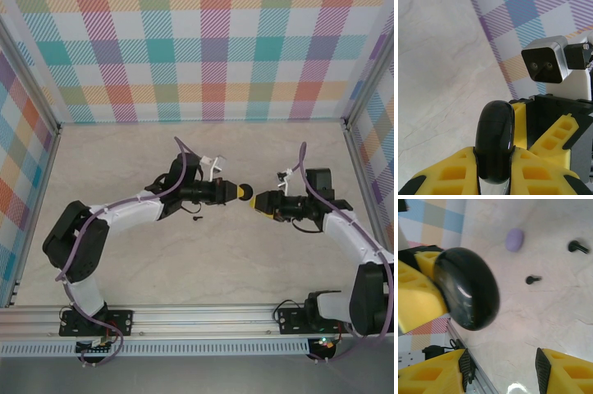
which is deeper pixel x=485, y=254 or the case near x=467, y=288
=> pixel x=485, y=254
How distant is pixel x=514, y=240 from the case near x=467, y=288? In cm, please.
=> 28.4 centimetres
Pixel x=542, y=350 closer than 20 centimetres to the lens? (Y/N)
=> Y
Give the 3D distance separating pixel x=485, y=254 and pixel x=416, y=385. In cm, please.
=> 46.2 centimetres
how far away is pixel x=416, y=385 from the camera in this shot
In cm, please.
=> 5.7 centimetres
